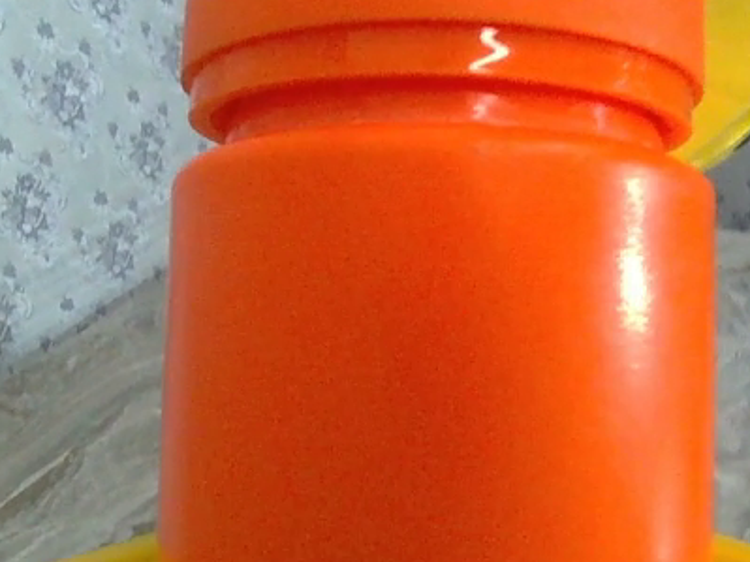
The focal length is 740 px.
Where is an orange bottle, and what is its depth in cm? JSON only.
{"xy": [437, 489], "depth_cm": 5.0}
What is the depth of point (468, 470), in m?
0.05
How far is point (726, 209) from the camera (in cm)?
66.5
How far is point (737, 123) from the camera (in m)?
0.11
